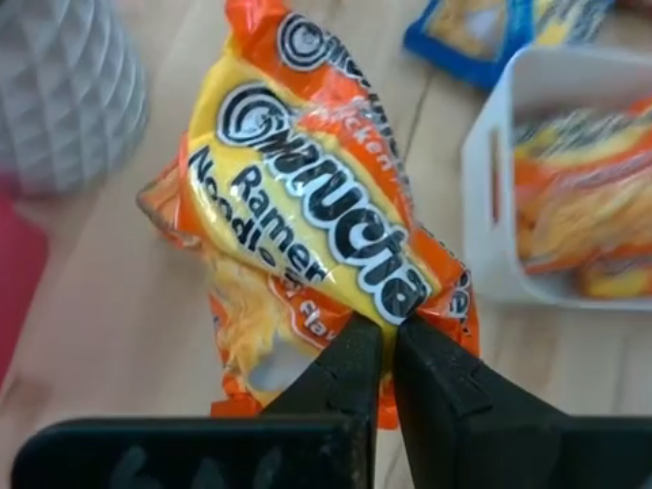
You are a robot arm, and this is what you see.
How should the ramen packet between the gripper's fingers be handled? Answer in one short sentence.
Hold it gently so the dry noodles inside don't get crushed.
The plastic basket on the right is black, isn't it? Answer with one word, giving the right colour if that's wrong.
White
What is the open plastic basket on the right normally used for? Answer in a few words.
Holding and storing small items
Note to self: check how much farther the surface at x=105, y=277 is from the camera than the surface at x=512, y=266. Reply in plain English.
Along the optical axis, the surface at x=105, y=277 lies beyond the surface at x=512, y=266 by 0.063 metres.
